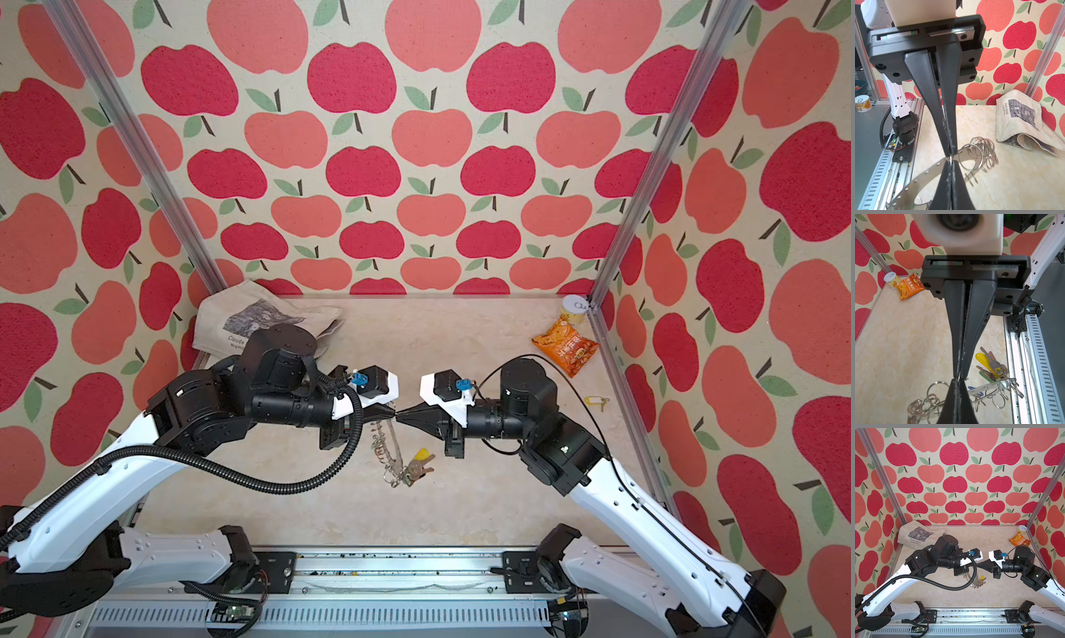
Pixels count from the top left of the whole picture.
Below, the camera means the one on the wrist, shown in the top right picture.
the spot at pixel x=985, y=136 depth from viewpoint (cm) = 59.7
depth order the spot at pixel x=1018, y=101 vs the spot at pixel x=978, y=200 - farther = spot at pixel x=1018, y=101
camera depth of the spot at pixel x=885, y=195 (cm) = 35.9
camera proximity the spot at pixel x=1041, y=88 vs the spot at pixel x=861, y=48 = spot at pixel x=861, y=48
the spot at pixel x=967, y=111 camera range (cm) = 73.6
